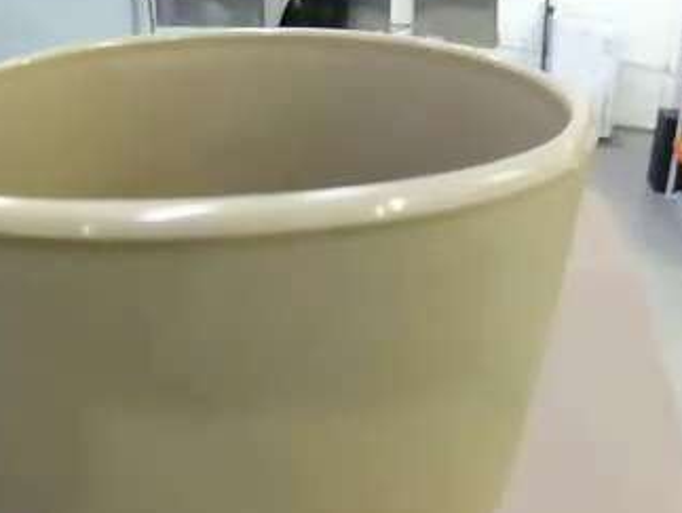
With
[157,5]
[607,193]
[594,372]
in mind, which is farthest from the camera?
[157,5]

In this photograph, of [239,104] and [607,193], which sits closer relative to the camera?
[239,104]

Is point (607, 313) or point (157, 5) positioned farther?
point (157, 5)

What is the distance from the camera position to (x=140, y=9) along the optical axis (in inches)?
150.65

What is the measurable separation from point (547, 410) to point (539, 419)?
0.010 m

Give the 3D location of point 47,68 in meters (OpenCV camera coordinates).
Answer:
(-0.041, -0.028, 0.103)

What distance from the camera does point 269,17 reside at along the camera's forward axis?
12.645 ft

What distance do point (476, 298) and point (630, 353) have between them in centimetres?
41.3

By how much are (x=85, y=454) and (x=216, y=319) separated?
0.061ft

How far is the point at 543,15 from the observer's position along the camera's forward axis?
11.829 ft

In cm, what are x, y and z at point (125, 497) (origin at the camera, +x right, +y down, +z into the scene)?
(-2.0, 2.2, 6.6)

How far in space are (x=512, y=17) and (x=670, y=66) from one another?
0.852 meters

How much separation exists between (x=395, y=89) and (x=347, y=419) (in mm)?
59

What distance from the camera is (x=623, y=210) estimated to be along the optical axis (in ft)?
9.470

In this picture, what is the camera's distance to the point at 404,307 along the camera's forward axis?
0.208 feet

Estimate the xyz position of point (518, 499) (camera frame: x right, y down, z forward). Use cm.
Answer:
(8.3, 10.7, 32.9)

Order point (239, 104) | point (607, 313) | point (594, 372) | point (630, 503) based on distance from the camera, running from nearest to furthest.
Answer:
1. point (239, 104)
2. point (630, 503)
3. point (594, 372)
4. point (607, 313)

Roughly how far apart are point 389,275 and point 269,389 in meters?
0.014

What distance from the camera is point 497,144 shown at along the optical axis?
0.097 meters

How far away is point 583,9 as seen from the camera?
11.752 feet

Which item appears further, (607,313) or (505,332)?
(607,313)

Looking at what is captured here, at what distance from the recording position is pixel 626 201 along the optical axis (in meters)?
2.965

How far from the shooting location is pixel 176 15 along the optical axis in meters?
3.889
